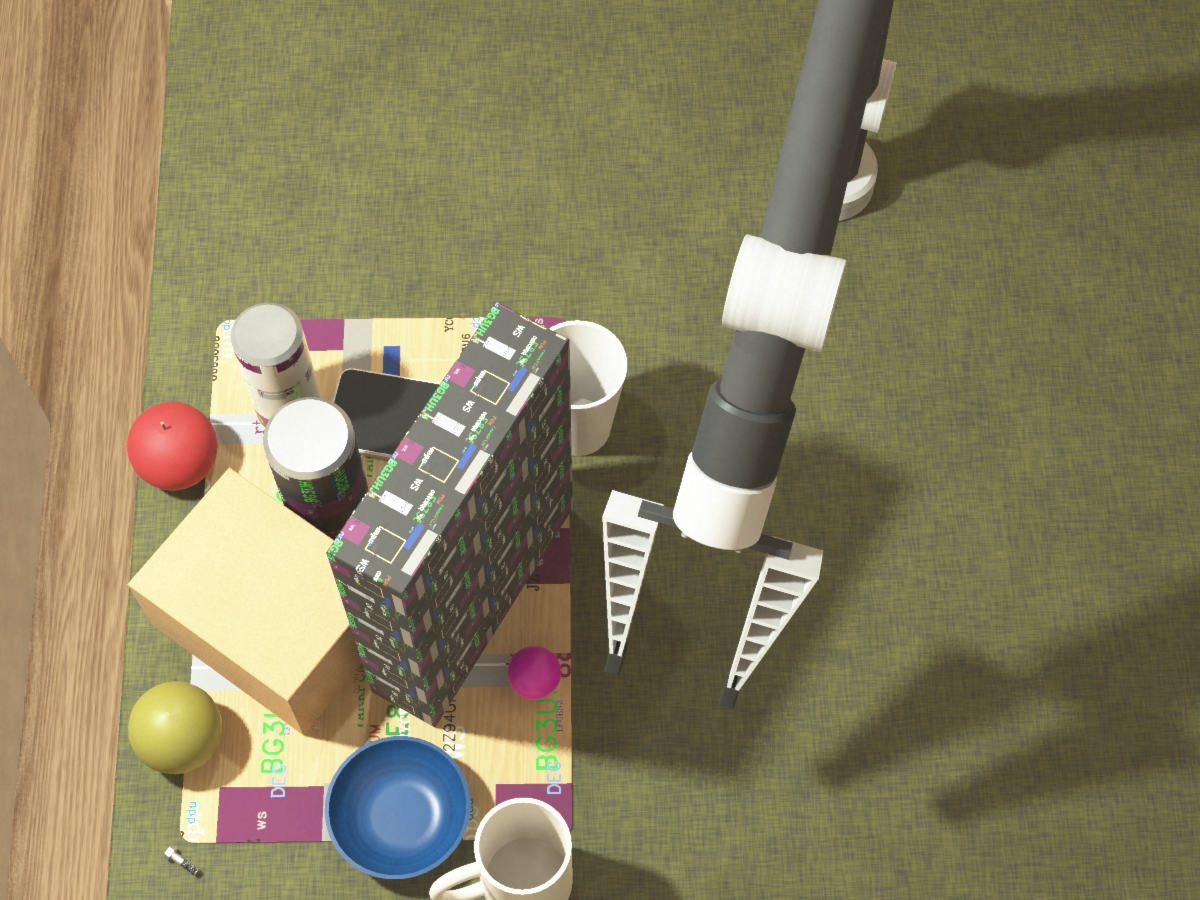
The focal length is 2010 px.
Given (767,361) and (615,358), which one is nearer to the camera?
(767,361)

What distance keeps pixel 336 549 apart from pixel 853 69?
429mm

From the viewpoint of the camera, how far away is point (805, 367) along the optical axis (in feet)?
5.314

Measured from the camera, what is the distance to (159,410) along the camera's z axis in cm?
153.3

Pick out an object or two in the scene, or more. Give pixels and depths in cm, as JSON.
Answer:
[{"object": "can", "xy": [316, 462], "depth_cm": 144.8}]

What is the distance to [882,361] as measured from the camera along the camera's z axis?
5.323 ft

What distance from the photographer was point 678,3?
176.6cm

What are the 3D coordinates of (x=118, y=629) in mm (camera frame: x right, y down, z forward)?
(-601, 224, 2510)

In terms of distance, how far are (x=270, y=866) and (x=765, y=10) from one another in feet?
2.772

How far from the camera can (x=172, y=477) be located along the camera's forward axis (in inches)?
60.15

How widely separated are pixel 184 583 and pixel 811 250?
0.547 m

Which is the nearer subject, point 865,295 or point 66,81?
point 865,295

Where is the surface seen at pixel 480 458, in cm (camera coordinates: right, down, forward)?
(-7.5, 0.5, 126.8)

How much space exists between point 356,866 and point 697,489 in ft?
1.331

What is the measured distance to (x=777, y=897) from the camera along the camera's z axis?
1.445 meters

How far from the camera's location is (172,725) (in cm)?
142.5

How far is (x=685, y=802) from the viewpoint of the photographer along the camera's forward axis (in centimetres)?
147.3

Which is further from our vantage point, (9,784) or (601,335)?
(9,784)
